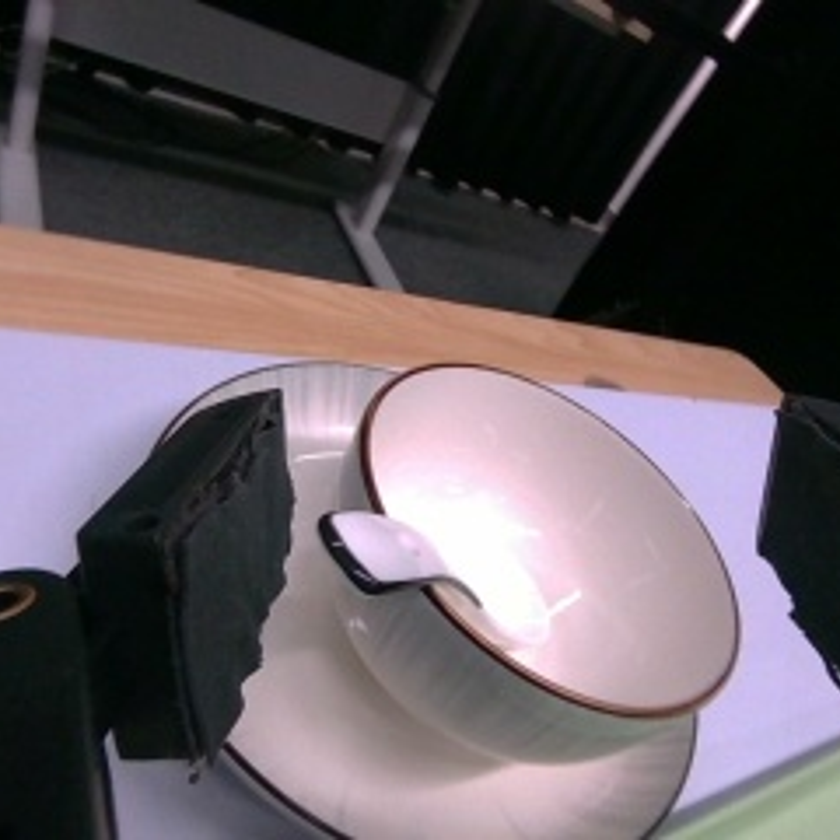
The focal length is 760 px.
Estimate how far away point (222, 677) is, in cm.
7.7
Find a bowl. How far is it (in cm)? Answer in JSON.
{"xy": [540, 561], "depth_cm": 24.6}
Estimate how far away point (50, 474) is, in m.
0.225
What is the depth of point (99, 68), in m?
1.804
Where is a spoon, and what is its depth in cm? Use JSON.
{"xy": [425, 565], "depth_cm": 14.8}
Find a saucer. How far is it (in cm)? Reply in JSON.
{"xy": [313, 743], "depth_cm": 18.8}
